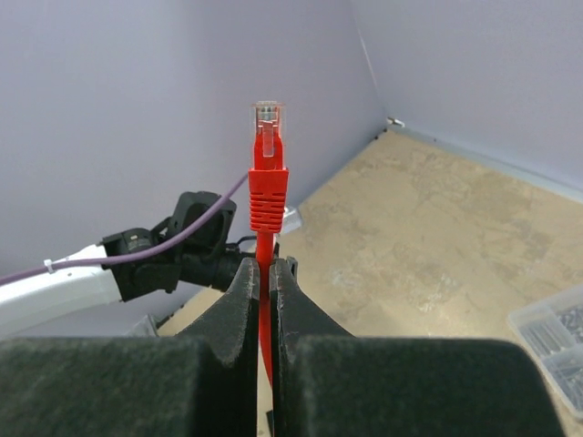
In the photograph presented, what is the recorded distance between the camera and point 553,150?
0.65m

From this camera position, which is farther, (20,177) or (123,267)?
(20,177)

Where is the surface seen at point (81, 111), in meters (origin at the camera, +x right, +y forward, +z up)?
(-0.349, 0.637, 0.178)

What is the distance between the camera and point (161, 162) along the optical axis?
2.450ft

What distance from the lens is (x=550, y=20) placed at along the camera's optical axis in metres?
0.52

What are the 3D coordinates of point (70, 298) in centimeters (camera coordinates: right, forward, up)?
(-24.7, 42.4, -8.9)

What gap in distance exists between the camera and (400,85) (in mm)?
858

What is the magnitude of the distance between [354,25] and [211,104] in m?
0.35

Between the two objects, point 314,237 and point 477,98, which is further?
point 314,237

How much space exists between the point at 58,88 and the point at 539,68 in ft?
2.36

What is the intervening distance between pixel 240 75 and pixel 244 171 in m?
0.20

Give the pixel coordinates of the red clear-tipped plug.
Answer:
[269, 164]

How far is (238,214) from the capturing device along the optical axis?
2.897 ft

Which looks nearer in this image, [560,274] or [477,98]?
[560,274]

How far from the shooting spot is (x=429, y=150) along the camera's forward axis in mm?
846

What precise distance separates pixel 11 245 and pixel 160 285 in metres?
0.40

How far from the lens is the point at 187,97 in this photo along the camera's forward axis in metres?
0.72

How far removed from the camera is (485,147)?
2.514 ft
